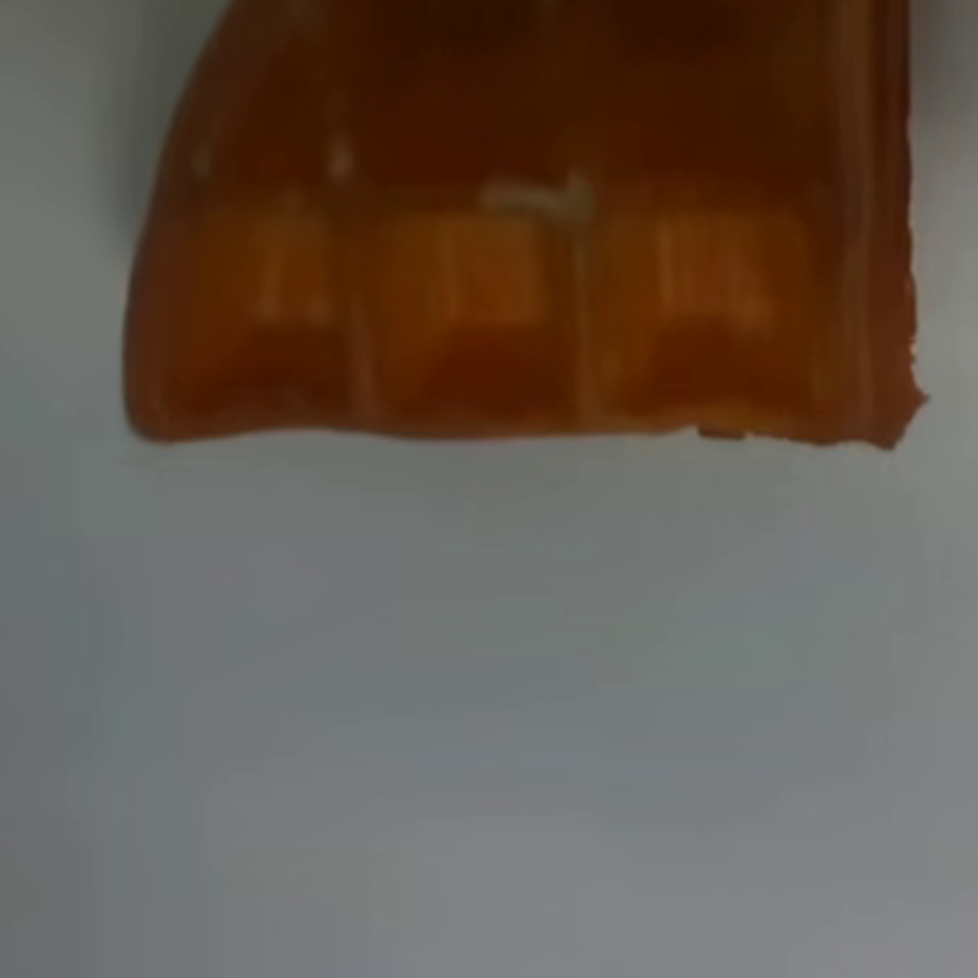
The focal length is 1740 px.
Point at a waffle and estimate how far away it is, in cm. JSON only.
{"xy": [535, 149], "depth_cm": 16.9}
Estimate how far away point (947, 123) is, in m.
0.195
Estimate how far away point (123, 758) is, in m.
0.239
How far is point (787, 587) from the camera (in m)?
0.214
